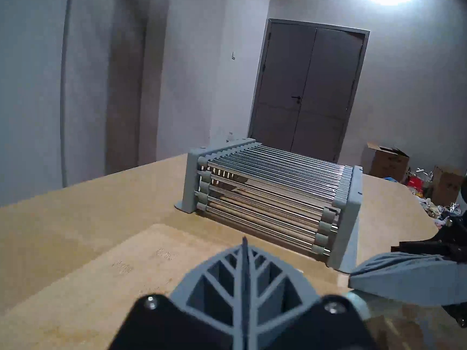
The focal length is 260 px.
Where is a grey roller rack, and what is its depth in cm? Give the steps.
Location: (326, 195)
Opposite edges: (185, 176), (357, 220)
Apparent span = √((357 − 185)² + (220 − 176)²) = 178 px
Actual span ≈ 22.7 cm
Distance from the camera = focal length × actual span / apparent span = 260 × 22.7 / 178 = 33.2 cm
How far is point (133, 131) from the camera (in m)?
2.02
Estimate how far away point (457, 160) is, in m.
3.56
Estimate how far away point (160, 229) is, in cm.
29.3
